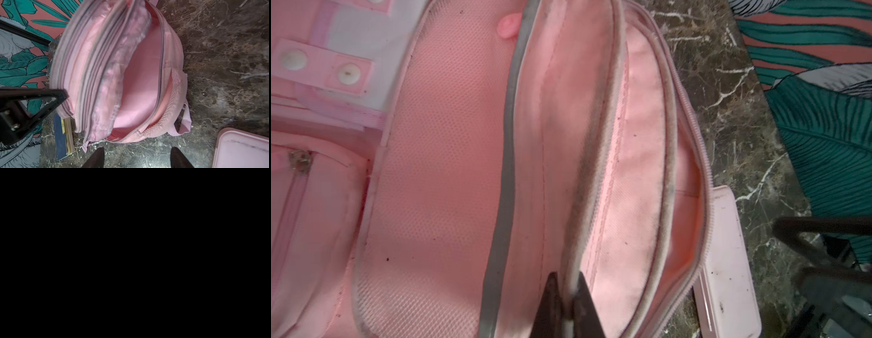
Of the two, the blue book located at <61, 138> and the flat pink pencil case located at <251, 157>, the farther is the blue book.
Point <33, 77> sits 0.632 m from the camera.
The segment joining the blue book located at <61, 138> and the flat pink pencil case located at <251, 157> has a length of 0.559 m.
